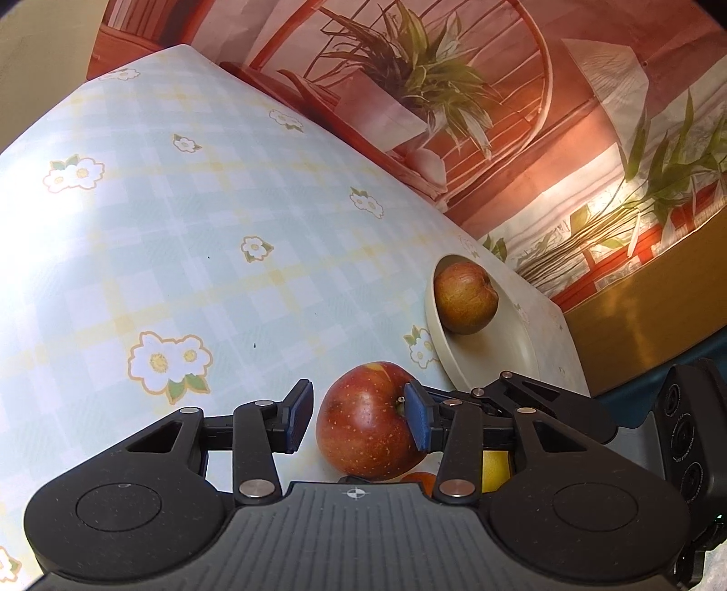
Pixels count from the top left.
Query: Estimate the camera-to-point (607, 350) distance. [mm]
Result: 766 millimetres.
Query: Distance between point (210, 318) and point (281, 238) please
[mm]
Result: 91 millimetres.
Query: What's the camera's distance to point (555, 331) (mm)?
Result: 572 millimetres.
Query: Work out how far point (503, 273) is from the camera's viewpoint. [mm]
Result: 521 millimetres.
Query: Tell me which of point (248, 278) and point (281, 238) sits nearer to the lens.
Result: Point (248, 278).
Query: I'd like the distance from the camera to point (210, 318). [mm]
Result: 181 millimetres.
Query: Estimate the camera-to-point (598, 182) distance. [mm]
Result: 501 millimetres.
